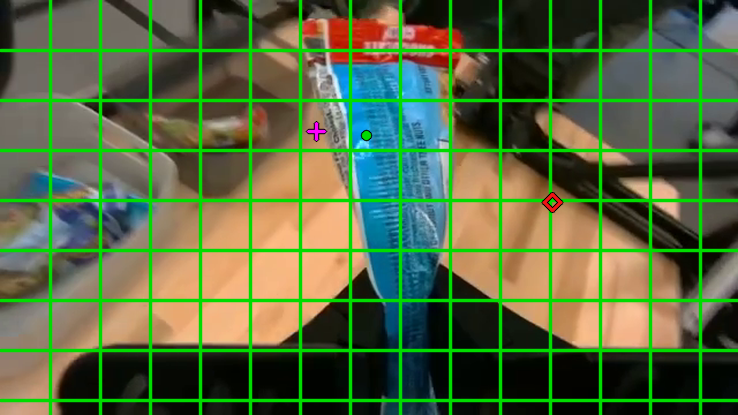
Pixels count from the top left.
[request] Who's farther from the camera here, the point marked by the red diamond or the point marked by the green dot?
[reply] The point marked by the red diamond.
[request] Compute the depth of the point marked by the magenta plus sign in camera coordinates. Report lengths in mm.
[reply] Looks like 496 mm.
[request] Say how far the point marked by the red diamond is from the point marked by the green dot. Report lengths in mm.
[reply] About 545 mm apart.
